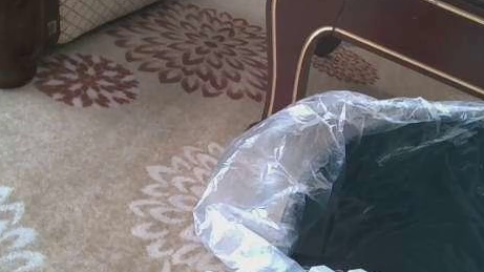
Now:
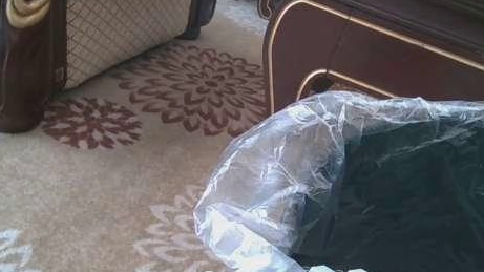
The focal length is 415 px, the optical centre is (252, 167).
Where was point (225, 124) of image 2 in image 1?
[224, 86]
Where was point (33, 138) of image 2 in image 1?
[24, 93]
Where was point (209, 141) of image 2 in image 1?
[208, 102]
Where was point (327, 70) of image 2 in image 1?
[333, 28]
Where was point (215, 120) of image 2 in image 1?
[214, 81]
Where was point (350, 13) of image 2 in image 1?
out of view
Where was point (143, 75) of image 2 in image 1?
[140, 32]
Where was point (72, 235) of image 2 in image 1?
[66, 194]
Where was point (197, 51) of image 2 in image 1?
[197, 10]
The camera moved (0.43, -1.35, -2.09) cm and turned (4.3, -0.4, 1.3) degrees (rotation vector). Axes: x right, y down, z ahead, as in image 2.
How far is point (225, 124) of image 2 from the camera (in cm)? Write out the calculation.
Match in image 1: (224, 86)
Lens distortion: small
Corrected for the turn = (224, 86) rotated by (-4.3, 0.4, -1.3) degrees = (226, 119)
Disparity in y = 119 - 124 = -5 px, too small to triangulate
Estimated depth: about 108.6 cm
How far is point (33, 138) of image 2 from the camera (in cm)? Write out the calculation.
Match in image 1: (24, 93)
Lens distortion: small
Corrected for the turn = (24, 93) rotated by (-4.3, 0.4, -1.3) degrees = (29, 130)
Disparity in y = 130 - 138 = -8 px, too small to triangulate
Estimated depth: about 83.6 cm
